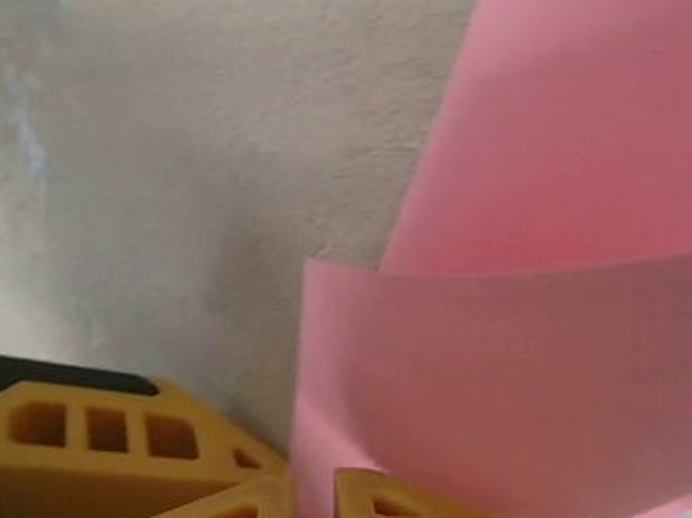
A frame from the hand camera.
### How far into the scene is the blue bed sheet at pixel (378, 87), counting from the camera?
I can't find the blue bed sheet in this picture.

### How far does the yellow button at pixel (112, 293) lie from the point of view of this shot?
I can't see the yellow button here.

